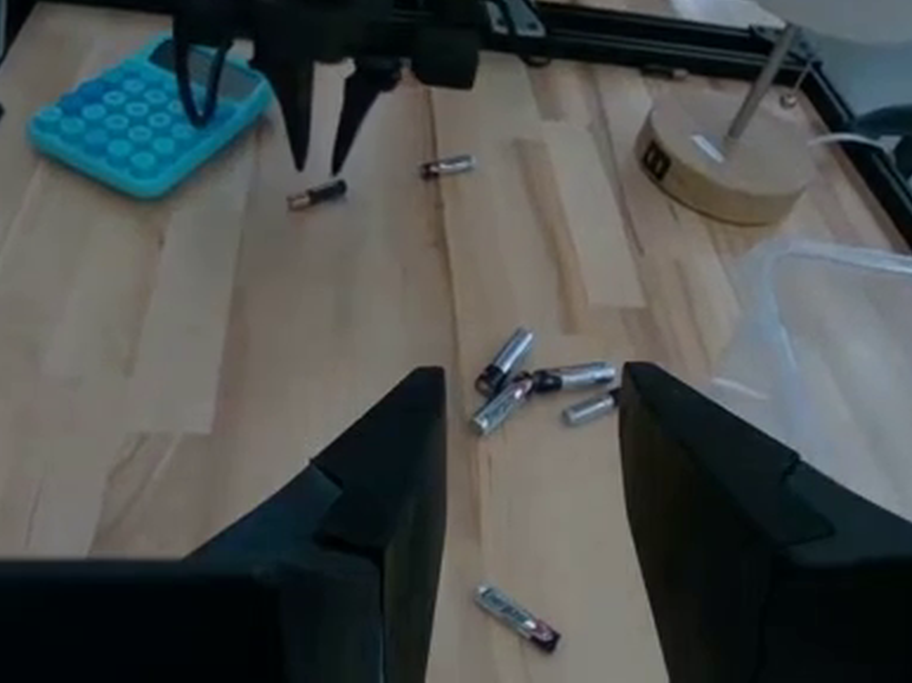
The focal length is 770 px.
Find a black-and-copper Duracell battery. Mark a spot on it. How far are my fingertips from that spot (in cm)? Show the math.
Where the fingertips would meet: at (521, 393), depth ≈ 10.9 cm
Black-and-copper Duracell battery: at (497, 603), depth ≈ 36.5 cm
Ahead = object depth − fingertip depth = 36.5 − 10.9 = 25.6 cm
Right of the fingertips ≈ 1.4 cm
Down from the fingertips ≈ 14.4 cm
Total distance = √(ahead² + right² + down²) = √(25.6² + 1.4² + 14.4²) = 29.4 cm
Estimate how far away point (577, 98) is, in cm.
68.8
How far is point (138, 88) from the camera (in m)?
0.544
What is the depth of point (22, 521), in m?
0.353
